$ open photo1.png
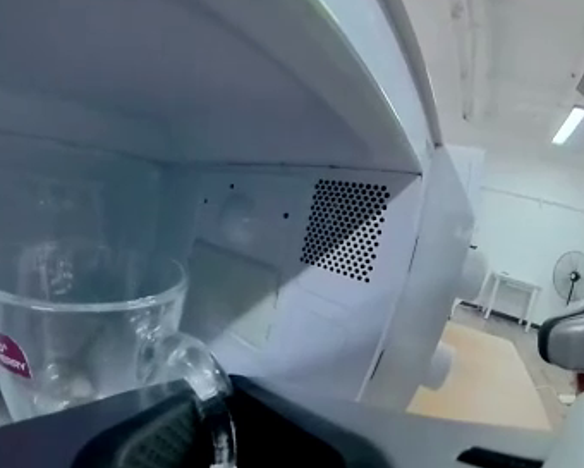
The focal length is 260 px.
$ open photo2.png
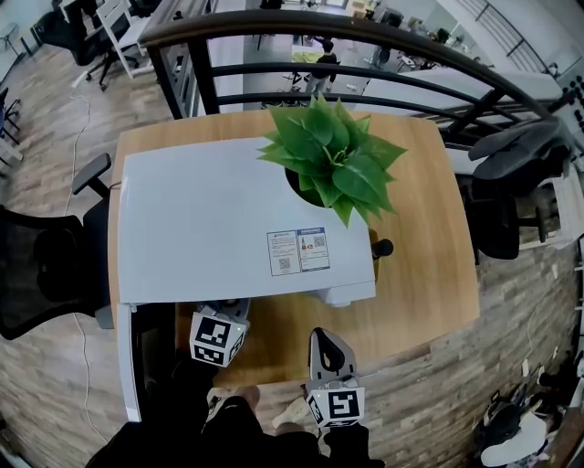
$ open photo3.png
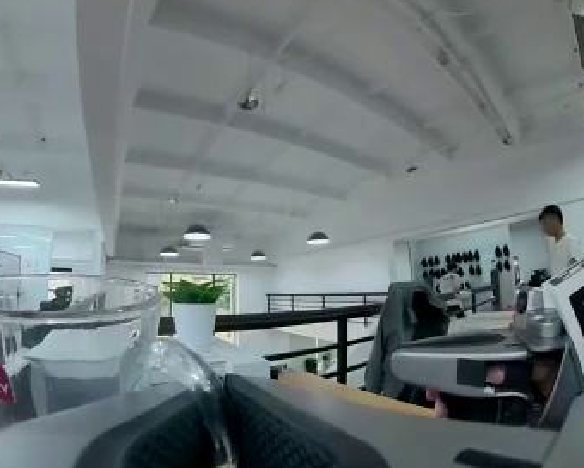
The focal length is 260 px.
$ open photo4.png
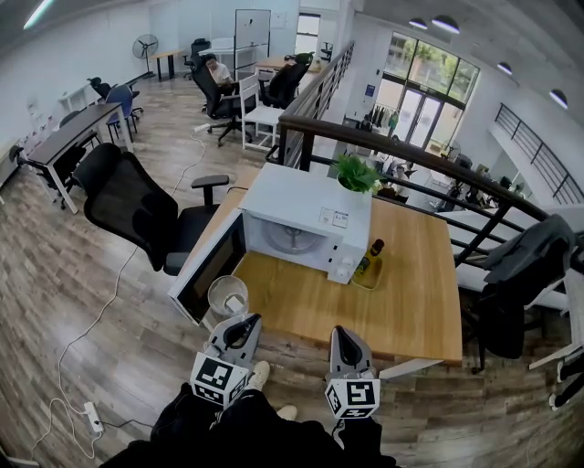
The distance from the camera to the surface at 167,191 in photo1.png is 28.3 centimetres.
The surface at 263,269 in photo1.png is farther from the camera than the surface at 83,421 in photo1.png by 15.7 centimetres.
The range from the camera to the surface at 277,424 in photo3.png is 7.3 centimetres.
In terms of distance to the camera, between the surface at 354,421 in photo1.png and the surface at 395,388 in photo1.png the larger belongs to the surface at 395,388 in photo1.png.
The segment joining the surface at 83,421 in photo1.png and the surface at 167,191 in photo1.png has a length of 27.5 centimetres.
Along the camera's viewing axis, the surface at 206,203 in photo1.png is 24.6 centimetres out.
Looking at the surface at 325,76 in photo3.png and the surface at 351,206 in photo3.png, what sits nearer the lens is the surface at 325,76 in photo3.png.
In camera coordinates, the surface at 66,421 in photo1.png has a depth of 4.4 centimetres.
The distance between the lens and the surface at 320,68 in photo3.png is 316.3 centimetres.
